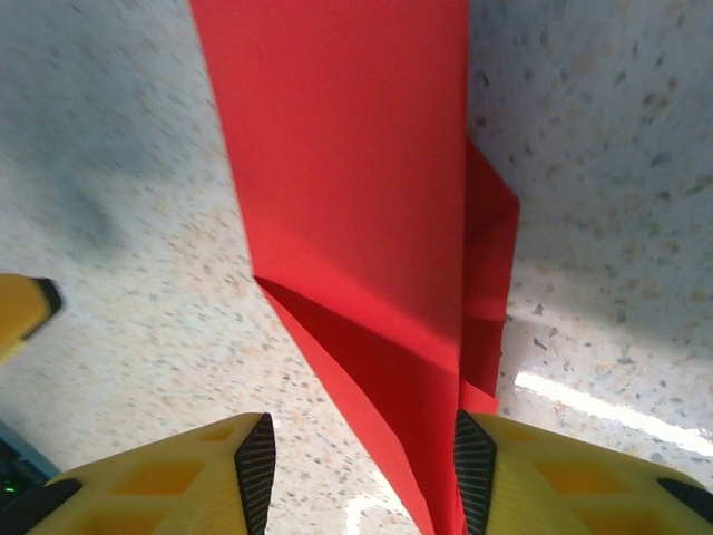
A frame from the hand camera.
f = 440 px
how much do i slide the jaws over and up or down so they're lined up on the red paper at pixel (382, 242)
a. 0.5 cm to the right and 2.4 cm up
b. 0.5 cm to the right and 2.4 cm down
a.
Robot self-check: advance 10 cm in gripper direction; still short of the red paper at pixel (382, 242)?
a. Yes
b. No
b.
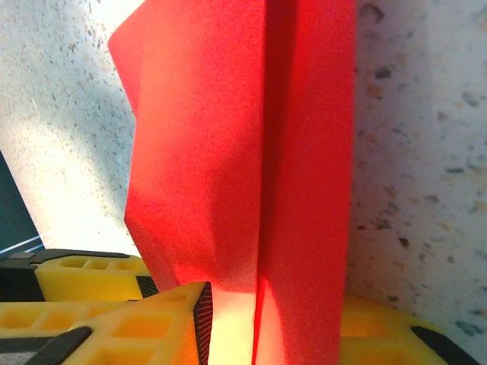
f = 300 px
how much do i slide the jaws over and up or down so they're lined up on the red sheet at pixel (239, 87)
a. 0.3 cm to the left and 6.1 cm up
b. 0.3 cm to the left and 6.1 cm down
a.
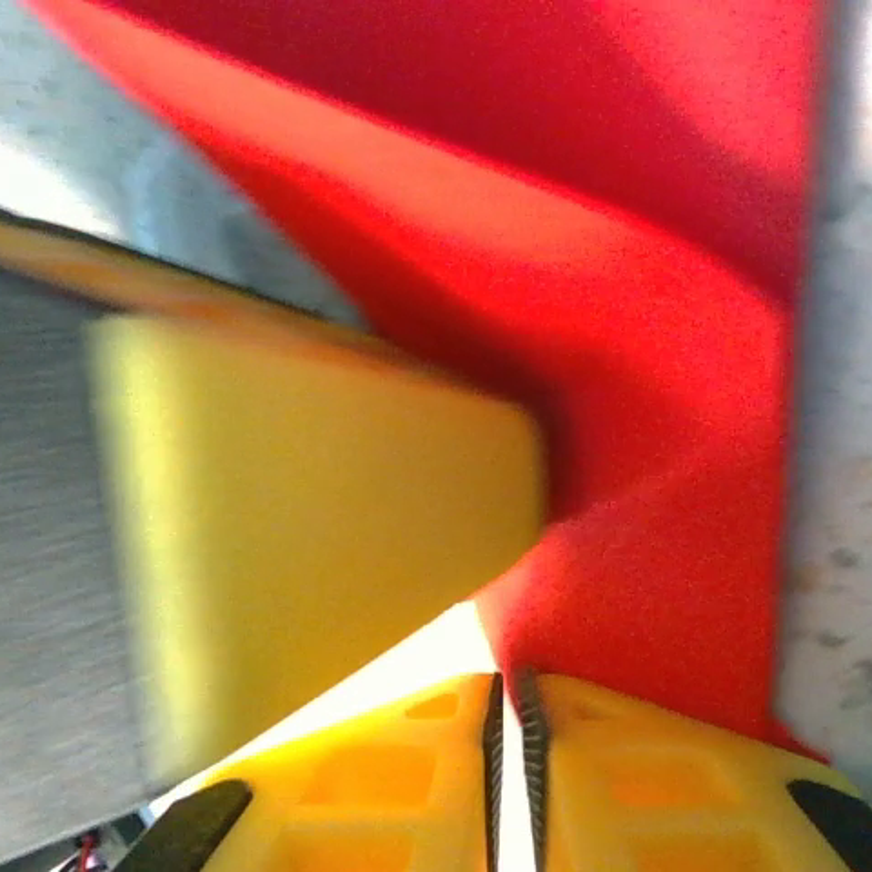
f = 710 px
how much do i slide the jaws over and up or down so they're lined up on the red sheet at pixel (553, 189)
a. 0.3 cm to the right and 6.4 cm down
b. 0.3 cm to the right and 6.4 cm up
b.
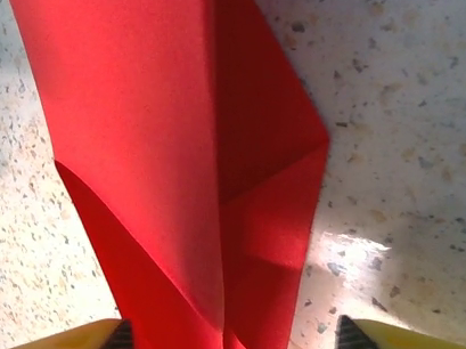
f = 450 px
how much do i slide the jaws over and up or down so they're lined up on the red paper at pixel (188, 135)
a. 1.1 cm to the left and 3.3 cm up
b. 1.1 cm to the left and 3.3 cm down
a.
